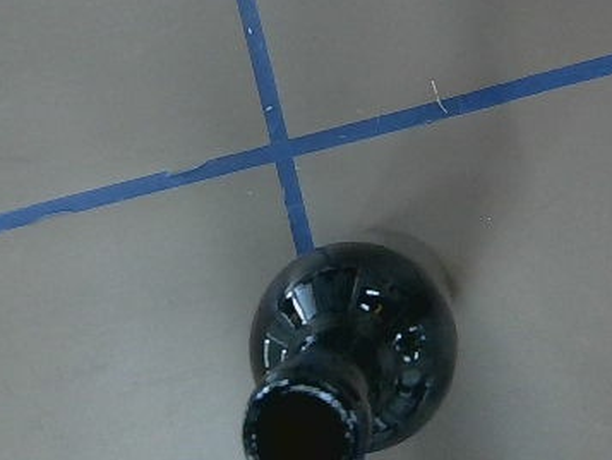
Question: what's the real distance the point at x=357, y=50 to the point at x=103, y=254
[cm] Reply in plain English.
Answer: As the crow flies, the point at x=357, y=50 to the point at x=103, y=254 is 17.9 centimeters.

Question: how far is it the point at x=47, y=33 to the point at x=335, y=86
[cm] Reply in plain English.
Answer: The vector from the point at x=47, y=33 to the point at x=335, y=86 has a length of 16.4 centimeters.

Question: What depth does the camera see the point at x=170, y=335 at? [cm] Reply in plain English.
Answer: From the viewpoint of this photo, the point at x=170, y=335 is 44.5 centimeters away.

